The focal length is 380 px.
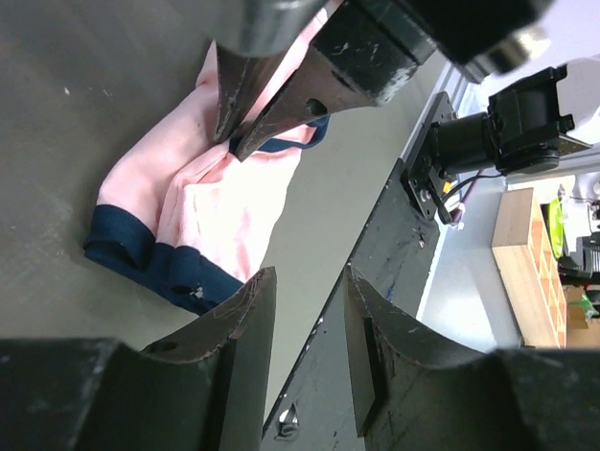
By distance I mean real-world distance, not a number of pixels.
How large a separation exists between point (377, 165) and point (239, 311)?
0.915 ft

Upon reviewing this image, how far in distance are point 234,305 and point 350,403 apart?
209 mm

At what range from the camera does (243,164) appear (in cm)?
19.0

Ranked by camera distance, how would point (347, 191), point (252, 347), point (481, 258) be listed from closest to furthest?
point (252, 347), point (347, 191), point (481, 258)

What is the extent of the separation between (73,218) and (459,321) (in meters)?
0.439

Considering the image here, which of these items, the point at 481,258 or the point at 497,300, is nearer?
the point at 481,258

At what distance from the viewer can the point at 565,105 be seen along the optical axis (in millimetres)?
319

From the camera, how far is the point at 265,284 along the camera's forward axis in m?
0.120

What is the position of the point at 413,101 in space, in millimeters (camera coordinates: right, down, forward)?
(133, -145, 434)

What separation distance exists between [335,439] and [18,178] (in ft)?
0.785

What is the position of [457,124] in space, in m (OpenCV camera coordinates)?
(0.175, -0.112, 0.411)

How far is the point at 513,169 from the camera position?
371mm

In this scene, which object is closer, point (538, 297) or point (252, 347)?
point (252, 347)

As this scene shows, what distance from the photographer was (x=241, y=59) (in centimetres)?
12.5

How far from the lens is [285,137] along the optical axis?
8.75 inches

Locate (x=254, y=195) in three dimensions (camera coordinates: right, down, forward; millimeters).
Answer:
(-23, -15, 192)

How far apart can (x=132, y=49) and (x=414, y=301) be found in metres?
0.312

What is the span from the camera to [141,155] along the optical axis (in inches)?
6.22

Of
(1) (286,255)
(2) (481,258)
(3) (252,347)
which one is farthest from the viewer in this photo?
(2) (481,258)

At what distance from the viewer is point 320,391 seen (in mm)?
252

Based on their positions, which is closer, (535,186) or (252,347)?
(252,347)

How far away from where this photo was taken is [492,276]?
1.927 feet

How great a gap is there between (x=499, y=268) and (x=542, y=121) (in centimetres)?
34.8
